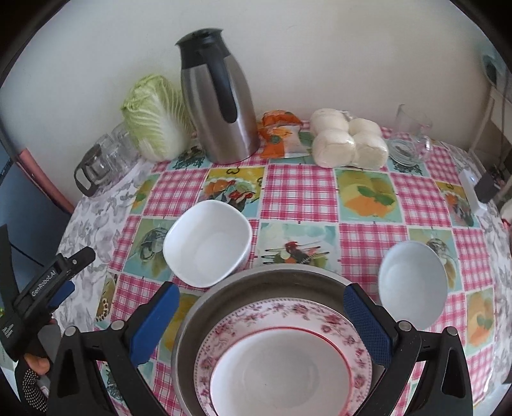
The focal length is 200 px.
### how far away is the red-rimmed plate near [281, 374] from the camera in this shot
From the lens, the red-rimmed plate near [281, 374] is about 6.7 in away.

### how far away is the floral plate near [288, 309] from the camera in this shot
From the lens, the floral plate near [288, 309] is about 7.4 in away.

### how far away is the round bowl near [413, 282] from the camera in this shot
From the lens, the round bowl near [413, 282] is about 7.6 in away.

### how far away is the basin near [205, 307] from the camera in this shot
From the lens, the basin near [205, 307] is about 7.5 in away.

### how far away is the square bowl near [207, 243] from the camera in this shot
From the lens, the square bowl near [207, 243] is about 11.7 in away.

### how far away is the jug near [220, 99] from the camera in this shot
From the lens, the jug near [220, 99] is about 9.1 in away.

